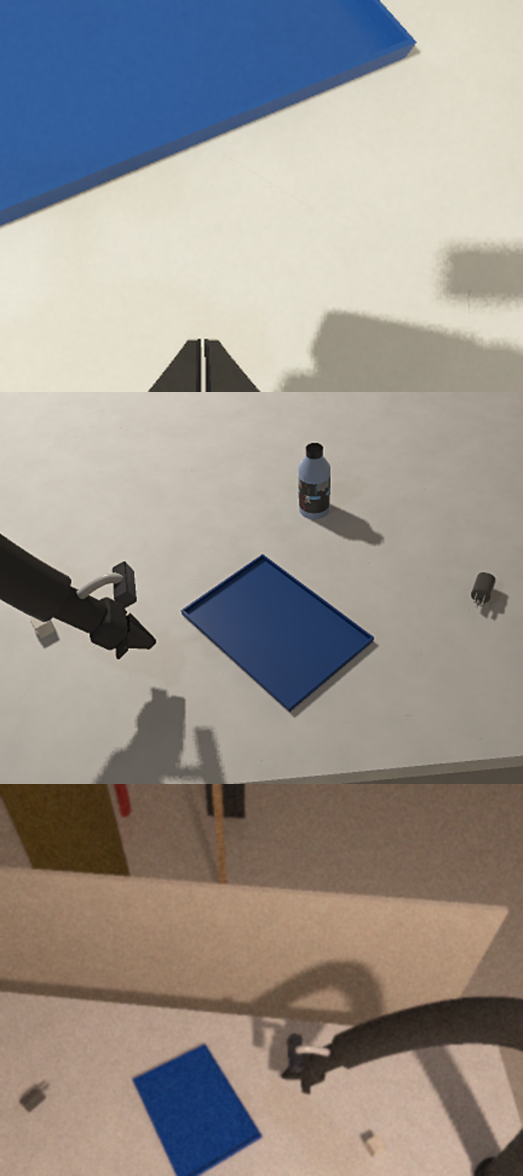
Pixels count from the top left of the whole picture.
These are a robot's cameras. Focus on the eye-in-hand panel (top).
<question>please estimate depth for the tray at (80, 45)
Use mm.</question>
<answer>About 210 mm.</answer>
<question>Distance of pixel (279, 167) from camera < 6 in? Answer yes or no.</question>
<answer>no</answer>
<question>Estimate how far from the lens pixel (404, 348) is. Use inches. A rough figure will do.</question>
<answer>Estimated at 7 in.</answer>
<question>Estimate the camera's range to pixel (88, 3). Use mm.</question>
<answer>It's 224 mm away.</answer>
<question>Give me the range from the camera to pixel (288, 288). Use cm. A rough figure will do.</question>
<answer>It's roughly 18 cm from the lens.</answer>
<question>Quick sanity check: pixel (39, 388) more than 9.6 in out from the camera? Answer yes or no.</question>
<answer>no</answer>
